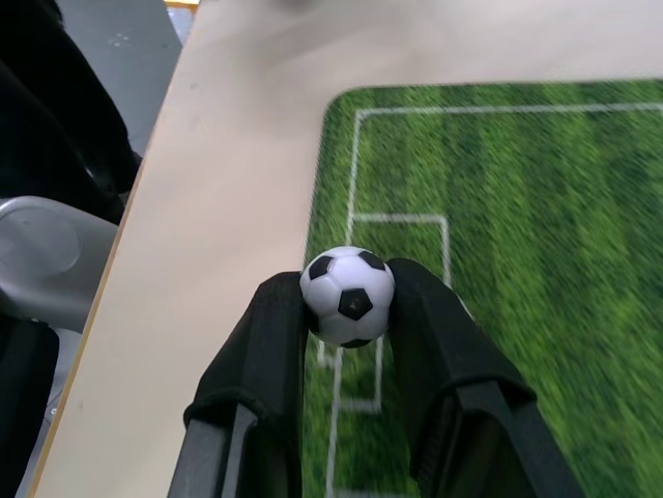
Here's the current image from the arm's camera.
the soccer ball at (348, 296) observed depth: 82 millimeters.
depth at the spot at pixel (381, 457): 100 millimeters.
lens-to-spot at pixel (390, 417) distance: 104 millimeters.
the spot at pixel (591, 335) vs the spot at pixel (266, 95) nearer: The spot at pixel (591, 335).
